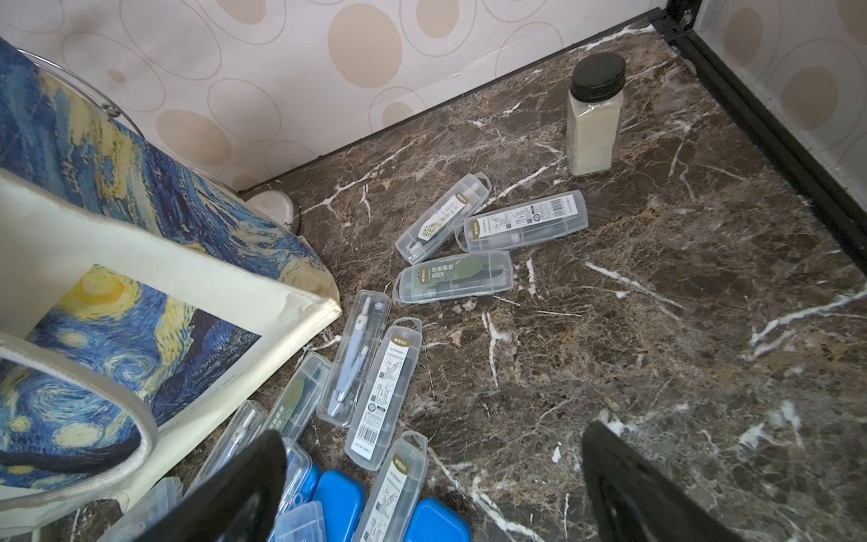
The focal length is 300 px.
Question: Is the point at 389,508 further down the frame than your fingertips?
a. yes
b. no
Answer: a. yes

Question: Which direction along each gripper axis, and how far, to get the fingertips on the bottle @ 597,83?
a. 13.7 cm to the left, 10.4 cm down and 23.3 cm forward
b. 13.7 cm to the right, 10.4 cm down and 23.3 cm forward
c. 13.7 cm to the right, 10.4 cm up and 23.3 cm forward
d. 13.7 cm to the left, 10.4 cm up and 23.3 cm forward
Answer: c. 13.7 cm to the right, 10.4 cm up and 23.3 cm forward

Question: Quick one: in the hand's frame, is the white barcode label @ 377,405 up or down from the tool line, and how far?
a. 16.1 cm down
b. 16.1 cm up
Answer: a. 16.1 cm down

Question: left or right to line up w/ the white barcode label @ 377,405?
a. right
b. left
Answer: b. left

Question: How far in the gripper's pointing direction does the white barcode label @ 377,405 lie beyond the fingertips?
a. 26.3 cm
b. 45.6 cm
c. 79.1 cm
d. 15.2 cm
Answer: d. 15.2 cm

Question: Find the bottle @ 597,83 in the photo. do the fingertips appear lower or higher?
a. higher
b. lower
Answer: b. lower

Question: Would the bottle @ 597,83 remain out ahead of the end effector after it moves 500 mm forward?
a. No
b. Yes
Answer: a. No

